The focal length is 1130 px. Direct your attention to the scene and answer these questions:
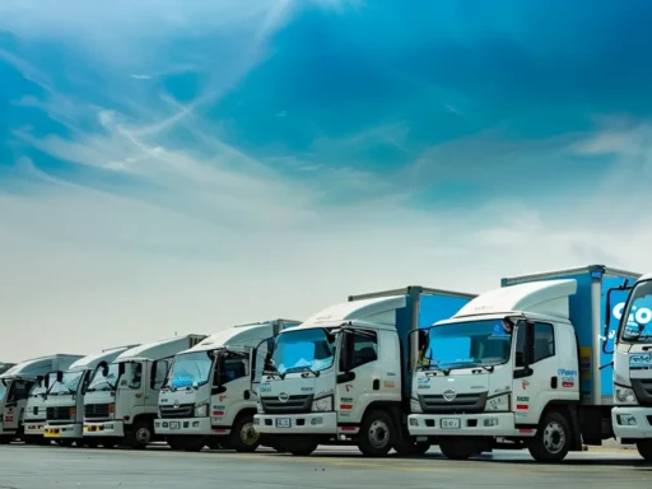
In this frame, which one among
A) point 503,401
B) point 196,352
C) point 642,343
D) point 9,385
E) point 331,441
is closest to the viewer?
point 642,343

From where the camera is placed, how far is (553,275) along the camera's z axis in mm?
17495

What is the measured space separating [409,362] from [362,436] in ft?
4.88

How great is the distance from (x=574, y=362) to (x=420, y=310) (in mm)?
3766

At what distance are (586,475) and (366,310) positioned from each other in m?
8.36

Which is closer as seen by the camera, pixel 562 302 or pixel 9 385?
pixel 562 302

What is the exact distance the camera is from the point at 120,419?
25.7 m

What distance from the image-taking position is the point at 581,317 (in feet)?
55.8

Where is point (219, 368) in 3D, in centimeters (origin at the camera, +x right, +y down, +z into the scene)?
(-208, 245, 2262)

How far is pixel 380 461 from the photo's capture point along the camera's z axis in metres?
16.2

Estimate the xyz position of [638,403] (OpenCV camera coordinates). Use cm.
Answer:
(353, 179, 1257)

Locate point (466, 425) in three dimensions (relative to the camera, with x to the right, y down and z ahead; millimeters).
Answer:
(2090, 2699, 16742)

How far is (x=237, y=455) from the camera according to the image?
767 inches

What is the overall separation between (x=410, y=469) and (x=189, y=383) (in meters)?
10.7

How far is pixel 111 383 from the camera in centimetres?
2618

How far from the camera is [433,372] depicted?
1722 centimetres

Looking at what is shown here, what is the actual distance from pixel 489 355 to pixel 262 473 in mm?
5738

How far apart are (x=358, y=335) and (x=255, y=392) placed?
12.8 ft

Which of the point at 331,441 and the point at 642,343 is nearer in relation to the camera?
the point at 642,343

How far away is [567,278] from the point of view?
17292 mm

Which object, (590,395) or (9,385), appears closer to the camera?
(590,395)

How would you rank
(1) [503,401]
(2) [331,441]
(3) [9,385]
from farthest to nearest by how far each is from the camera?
(3) [9,385] > (2) [331,441] > (1) [503,401]

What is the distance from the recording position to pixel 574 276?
17.2 m
